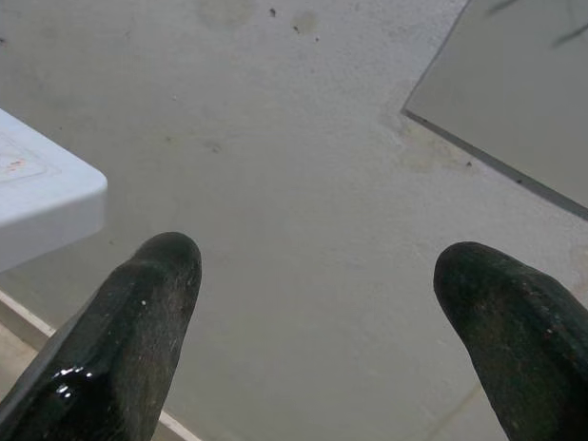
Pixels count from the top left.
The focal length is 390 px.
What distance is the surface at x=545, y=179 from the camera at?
39.5 cm.
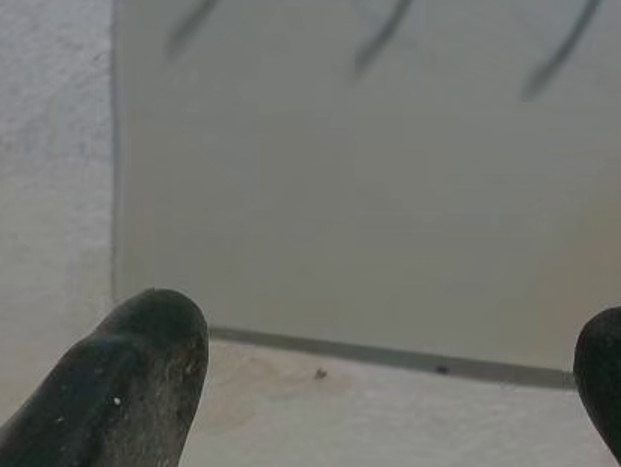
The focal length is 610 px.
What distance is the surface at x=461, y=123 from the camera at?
22.3 cm.
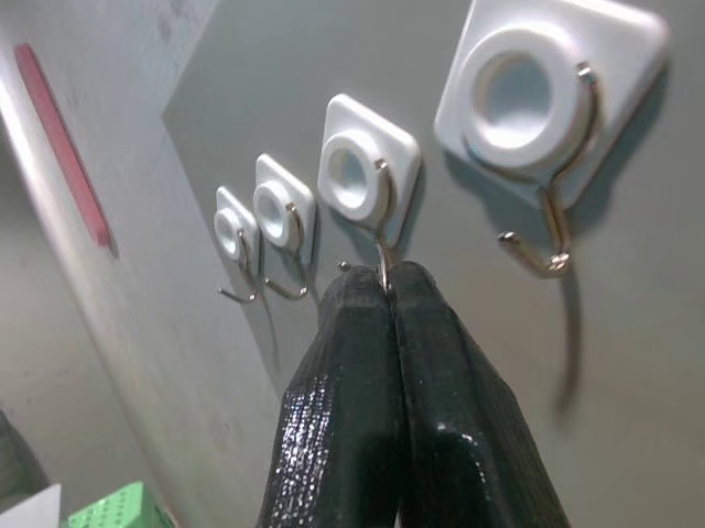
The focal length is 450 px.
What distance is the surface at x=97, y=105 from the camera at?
42.4 cm.
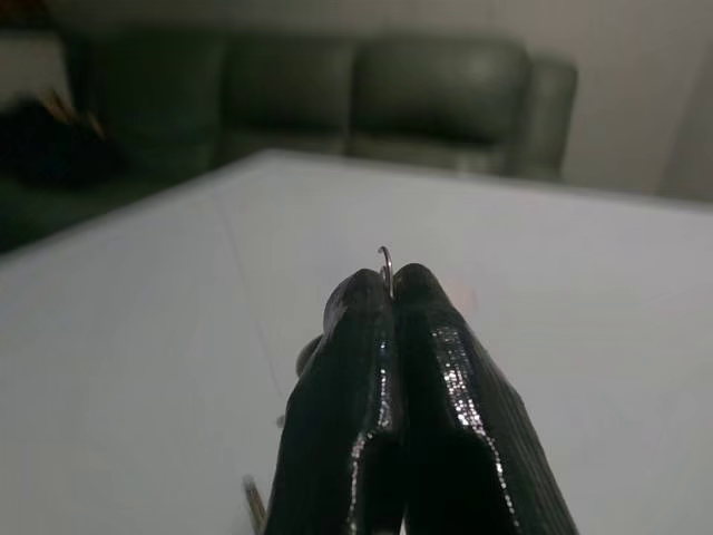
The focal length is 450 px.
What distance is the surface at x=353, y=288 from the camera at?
8.9 cm.
